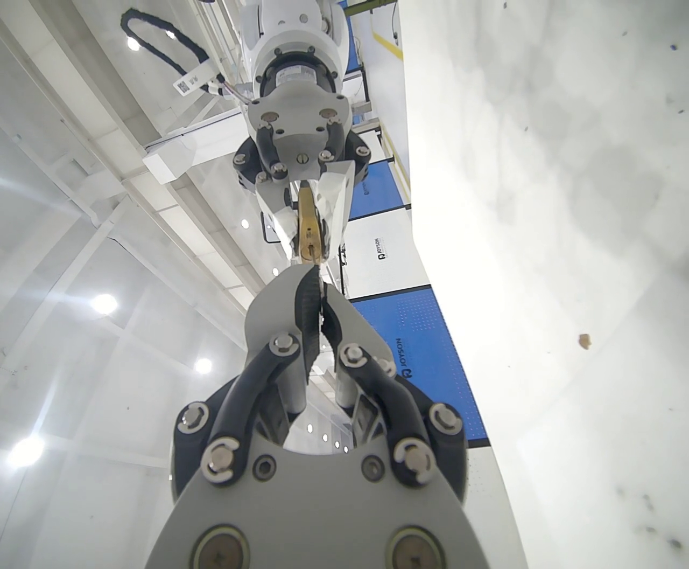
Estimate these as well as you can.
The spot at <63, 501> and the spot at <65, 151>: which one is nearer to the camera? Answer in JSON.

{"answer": "spot at <63, 501>"}

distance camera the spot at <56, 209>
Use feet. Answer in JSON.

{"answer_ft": 8}

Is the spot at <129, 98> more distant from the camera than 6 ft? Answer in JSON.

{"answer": true}

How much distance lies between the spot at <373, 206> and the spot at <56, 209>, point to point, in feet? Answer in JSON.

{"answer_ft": 12}

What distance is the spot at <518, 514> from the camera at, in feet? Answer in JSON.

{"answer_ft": 1}

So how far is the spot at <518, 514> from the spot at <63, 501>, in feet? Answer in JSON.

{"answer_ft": 13}

